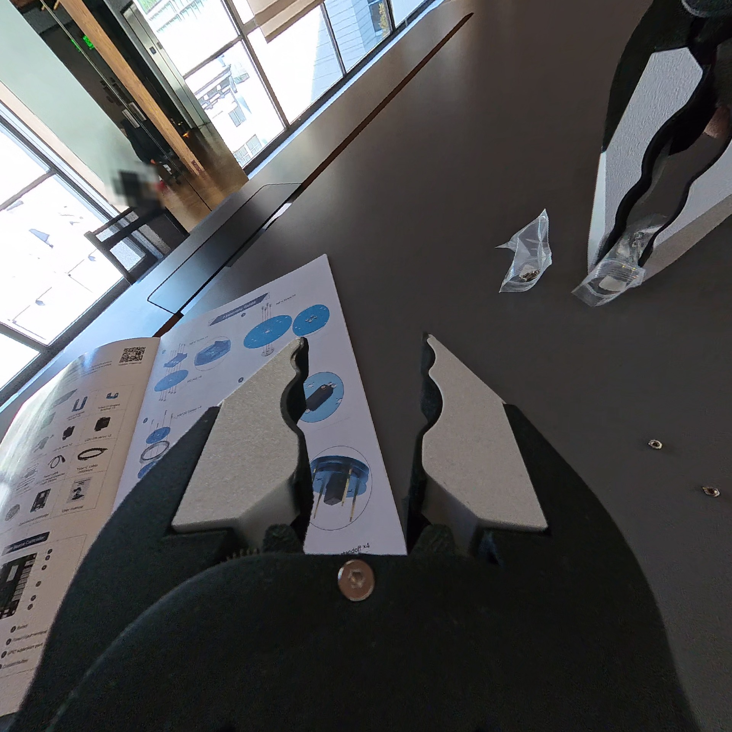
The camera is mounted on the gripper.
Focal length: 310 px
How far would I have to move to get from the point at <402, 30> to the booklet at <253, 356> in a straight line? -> around 623.1cm
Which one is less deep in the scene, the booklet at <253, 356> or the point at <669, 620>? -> the point at <669, 620>
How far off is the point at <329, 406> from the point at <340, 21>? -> around 543.9cm
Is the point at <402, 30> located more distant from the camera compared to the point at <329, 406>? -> yes
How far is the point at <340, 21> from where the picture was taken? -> around 369.5cm
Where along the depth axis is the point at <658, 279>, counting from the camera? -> around 17.5cm
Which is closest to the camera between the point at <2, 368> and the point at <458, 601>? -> the point at <458, 601>
